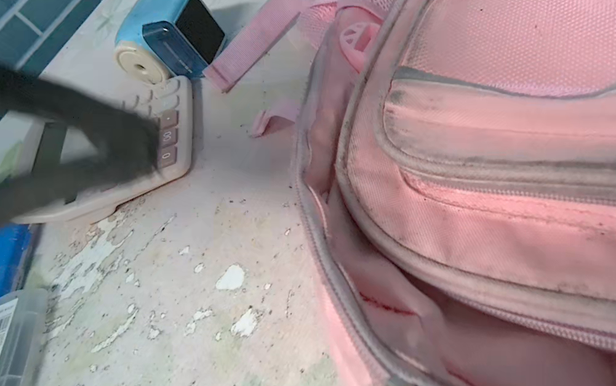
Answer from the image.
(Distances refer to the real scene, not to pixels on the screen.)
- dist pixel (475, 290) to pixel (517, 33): 11.8 centimetres
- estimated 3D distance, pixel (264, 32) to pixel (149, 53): 10.5 centimetres
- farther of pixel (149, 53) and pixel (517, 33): pixel (149, 53)
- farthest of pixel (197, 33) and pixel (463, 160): pixel (197, 33)
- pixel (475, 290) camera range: 12.4 centimetres
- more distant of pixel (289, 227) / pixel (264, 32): pixel (264, 32)
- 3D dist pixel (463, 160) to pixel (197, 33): 33.8 centimetres
